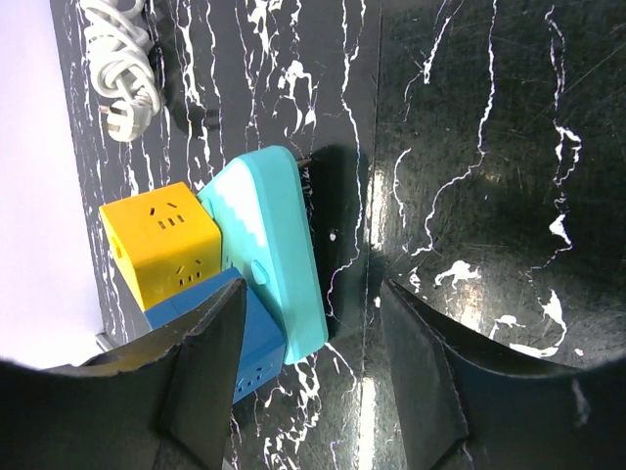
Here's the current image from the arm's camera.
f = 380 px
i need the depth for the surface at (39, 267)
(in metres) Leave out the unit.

0.661

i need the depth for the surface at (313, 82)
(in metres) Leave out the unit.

0.225

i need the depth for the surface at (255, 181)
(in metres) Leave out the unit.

0.200

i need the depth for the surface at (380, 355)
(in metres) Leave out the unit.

0.229

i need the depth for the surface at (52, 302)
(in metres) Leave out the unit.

0.688

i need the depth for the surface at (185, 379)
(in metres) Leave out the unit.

0.081

